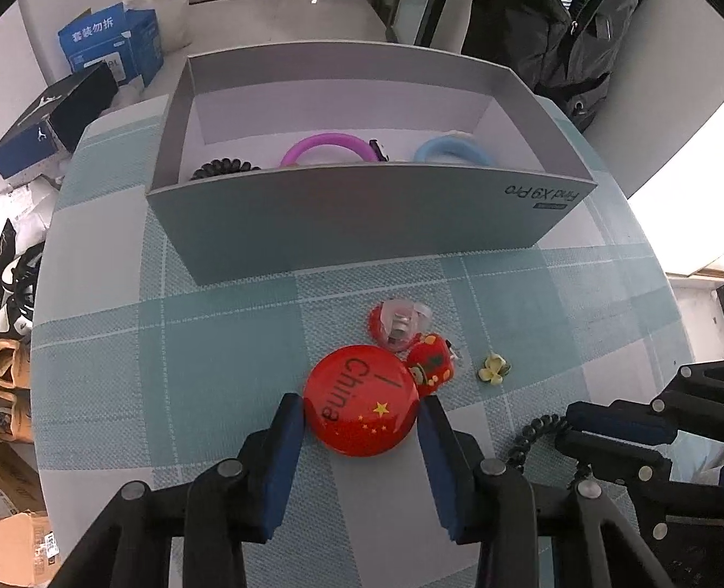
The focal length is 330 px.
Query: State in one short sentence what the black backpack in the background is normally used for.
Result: It is used for carrying belongings on your back.
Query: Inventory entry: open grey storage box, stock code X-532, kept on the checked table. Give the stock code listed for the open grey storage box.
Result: Stock code X-532
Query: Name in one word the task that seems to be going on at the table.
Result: Tidying
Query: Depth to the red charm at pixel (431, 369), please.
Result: I'd say 12.1 centimeters.
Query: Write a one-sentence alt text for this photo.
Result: Black gripper fingers reach around a round red badge on a checked cloth, in front of an open grey box holding colourful rings.
